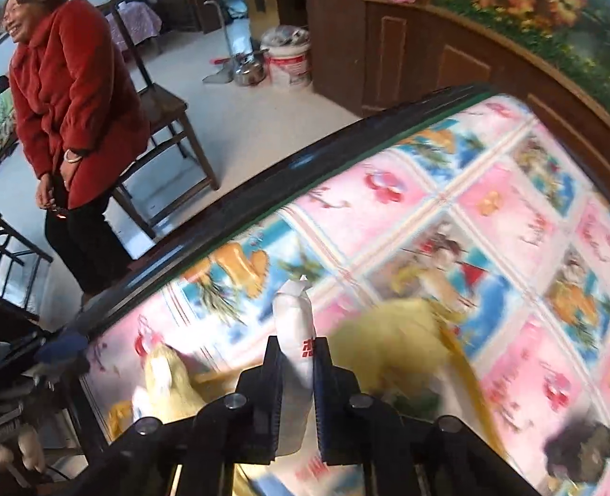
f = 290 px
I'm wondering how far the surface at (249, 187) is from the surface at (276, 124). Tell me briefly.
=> roughly 1363 millimetres
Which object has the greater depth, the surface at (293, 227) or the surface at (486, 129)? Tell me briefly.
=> The surface at (486, 129) is further.
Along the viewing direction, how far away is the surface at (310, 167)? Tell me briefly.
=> Somewhere near 295 millimetres.
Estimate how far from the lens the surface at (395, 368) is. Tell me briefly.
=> Around 176 millimetres.
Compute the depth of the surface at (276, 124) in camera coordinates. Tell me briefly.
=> About 1497 millimetres from the camera.
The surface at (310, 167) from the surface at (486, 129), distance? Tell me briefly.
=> approx 257 millimetres
